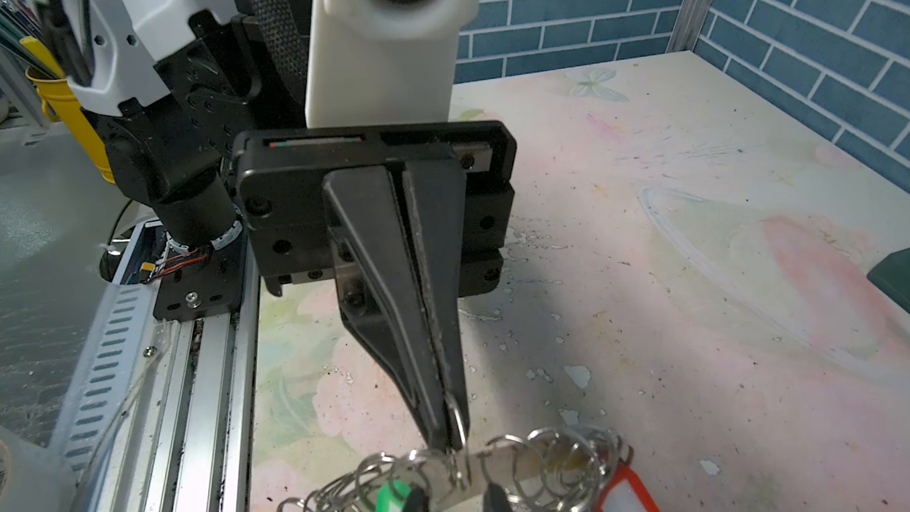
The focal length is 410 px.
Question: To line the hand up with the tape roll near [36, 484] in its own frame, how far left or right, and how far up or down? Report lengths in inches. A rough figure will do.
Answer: You'd move 10 in to the left and 5 in down.

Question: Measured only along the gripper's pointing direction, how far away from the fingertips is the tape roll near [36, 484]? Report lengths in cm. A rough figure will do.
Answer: It's 11 cm.

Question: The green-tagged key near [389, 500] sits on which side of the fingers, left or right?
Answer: The green-tagged key near [389, 500]? left.

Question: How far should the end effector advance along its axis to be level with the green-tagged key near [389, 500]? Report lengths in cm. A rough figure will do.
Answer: Around 1 cm to go.

